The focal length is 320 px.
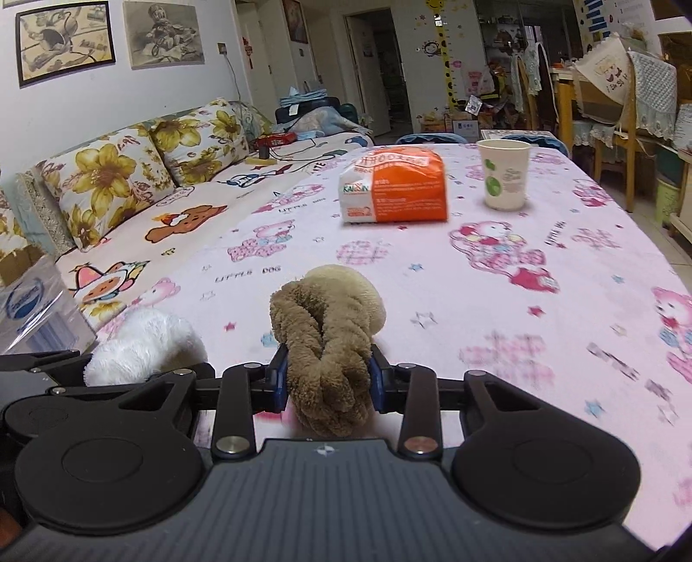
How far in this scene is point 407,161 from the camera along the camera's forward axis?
1.099ft

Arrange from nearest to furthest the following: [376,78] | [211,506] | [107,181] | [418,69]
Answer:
[211,506] < [107,181] < [418,69] < [376,78]

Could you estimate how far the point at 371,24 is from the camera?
10.161 feet

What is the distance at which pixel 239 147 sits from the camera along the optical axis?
53.11 inches

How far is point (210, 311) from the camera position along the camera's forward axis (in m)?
0.270

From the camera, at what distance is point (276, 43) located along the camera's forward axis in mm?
2196

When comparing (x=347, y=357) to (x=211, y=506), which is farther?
(x=347, y=357)

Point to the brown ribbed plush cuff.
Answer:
(329, 342)

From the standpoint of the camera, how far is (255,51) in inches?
83.81

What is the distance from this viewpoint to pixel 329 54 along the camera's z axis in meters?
2.896

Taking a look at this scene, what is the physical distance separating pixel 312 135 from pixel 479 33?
2.756 m

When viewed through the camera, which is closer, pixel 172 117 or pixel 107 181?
pixel 107 181

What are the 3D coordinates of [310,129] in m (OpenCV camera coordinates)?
(-0.132, -0.789, 1.602)

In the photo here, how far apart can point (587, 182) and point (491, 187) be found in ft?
0.832

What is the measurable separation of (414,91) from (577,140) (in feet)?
7.500

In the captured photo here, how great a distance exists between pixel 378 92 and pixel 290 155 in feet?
10.140

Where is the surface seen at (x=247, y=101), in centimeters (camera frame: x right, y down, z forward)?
(-57.6, -114.8, 183.3)

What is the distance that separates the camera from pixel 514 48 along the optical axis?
2.729 meters
